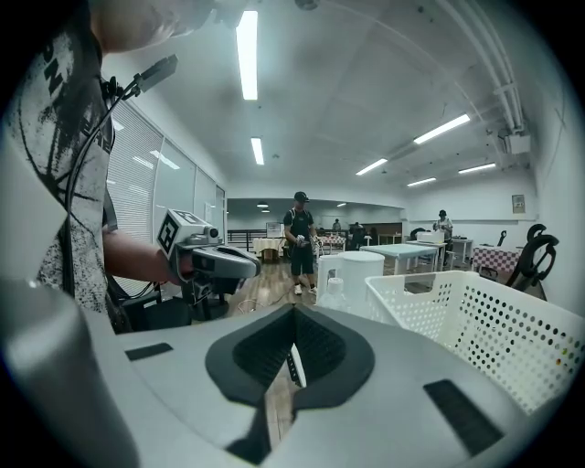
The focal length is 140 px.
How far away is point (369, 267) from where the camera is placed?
12.72 inches

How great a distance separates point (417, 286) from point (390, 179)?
4933 mm

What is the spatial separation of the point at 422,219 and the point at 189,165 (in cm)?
773.0

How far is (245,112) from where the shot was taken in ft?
7.99

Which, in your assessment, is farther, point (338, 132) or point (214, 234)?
point (338, 132)

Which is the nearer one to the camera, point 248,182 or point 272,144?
point 272,144

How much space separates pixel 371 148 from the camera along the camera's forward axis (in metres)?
3.57

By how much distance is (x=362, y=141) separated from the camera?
10.888 ft

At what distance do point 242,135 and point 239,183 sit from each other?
5.734 feet

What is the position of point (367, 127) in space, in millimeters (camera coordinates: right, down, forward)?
(1879, -2748, 2749)

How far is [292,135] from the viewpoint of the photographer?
3.38 meters

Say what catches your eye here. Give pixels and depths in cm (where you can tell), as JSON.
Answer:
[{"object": "basket", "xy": [476, 320]}, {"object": "jug", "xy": [360, 271], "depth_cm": 33.0}]

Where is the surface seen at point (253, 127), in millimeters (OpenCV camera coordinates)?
(-1034, -2780, 2964)

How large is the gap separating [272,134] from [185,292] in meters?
4.26

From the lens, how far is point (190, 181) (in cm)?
221.1

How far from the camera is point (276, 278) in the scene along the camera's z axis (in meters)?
3.04

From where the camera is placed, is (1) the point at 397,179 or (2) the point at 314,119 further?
(1) the point at 397,179

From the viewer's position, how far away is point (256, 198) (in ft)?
15.83
